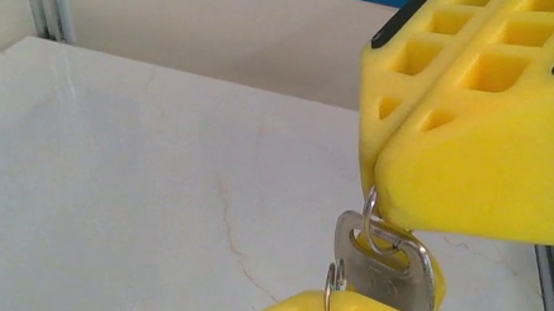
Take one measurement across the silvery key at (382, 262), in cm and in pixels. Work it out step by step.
Real span ≈ 2.2 cm
Edges: (334, 241), (433, 284)
Span in pixels = √((433 − 334)² + (284 − 241)²) = 108 px
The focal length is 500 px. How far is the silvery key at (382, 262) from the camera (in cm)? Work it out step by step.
Depth = focal length × real span ÷ span in pixels = 500 × 2.2 ÷ 108 = 10.2 cm
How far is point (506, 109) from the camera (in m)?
0.084
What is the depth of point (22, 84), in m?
0.624
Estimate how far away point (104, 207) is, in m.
0.481
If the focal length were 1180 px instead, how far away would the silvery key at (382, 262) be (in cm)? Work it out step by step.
Depth = focal length × real span ÷ span in pixels = 1180 × 2.2 ÷ 108 = 24.0 cm
